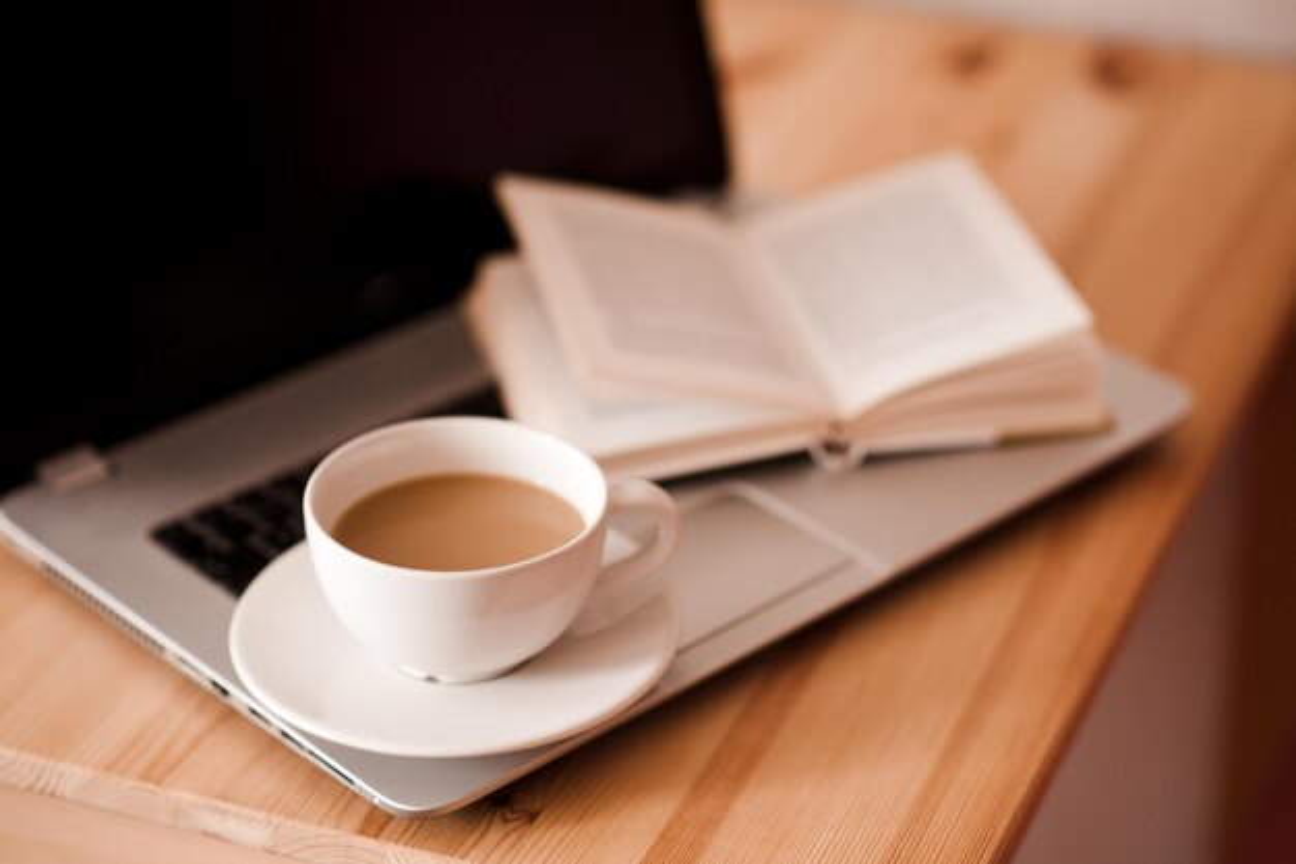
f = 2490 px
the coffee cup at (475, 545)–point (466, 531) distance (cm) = 0.8
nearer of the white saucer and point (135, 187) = white saucer
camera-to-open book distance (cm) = 96.8
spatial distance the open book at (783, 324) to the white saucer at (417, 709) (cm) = 26.9
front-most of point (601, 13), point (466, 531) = point (466, 531)
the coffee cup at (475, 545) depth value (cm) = 78.0
